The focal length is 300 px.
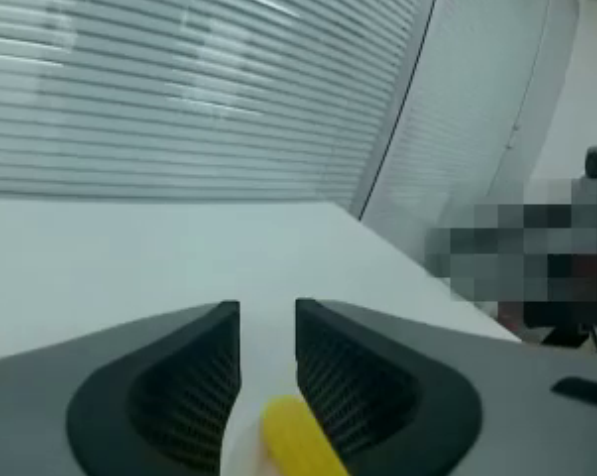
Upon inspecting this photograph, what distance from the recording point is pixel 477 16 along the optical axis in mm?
733

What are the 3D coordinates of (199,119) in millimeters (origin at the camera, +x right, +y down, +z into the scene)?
(-170, -198, 464)

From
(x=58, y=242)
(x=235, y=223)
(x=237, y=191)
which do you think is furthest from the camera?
(x=237, y=191)

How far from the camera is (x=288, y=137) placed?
23.52 inches

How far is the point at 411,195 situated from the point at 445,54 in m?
0.477

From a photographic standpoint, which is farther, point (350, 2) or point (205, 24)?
point (350, 2)

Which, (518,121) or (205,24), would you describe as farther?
(518,121)

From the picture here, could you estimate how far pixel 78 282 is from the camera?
11.60 inches

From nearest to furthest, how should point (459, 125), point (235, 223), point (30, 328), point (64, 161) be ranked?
point (30, 328), point (64, 161), point (235, 223), point (459, 125)

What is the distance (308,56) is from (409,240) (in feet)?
2.953

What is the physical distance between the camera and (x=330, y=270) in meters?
0.497

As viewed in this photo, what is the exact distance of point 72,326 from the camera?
25.0cm

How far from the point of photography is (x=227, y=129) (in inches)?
19.90

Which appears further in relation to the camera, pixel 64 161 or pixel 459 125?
pixel 459 125

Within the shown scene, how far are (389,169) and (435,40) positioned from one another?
15.44 inches

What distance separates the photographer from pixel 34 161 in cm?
34.4

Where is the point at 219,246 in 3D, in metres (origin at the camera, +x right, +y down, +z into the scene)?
(-0.120, 0.016, 0.453)

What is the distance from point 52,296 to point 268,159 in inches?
17.81

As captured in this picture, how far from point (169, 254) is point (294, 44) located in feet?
1.412

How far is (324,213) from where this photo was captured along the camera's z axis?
68.7 centimetres

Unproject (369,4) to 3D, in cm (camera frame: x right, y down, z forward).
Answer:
(16.9, -49.0, 51.3)

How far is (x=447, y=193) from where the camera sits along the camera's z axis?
1204 millimetres

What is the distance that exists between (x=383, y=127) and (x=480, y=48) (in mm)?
551
